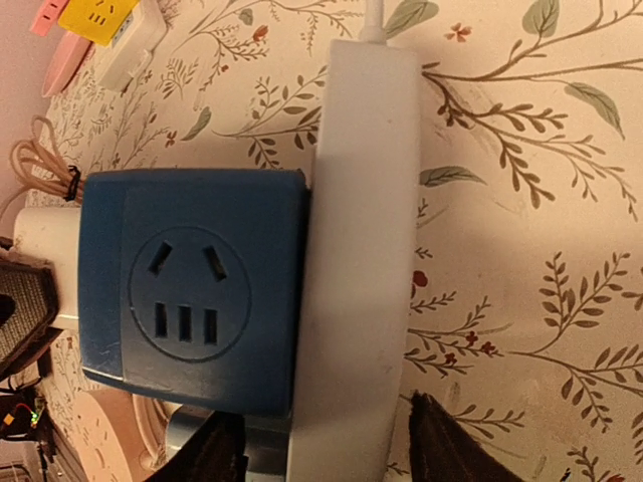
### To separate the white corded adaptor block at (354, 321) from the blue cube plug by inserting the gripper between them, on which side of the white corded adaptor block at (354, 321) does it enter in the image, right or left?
left

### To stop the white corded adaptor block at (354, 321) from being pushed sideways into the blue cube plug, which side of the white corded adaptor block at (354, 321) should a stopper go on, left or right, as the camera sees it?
left

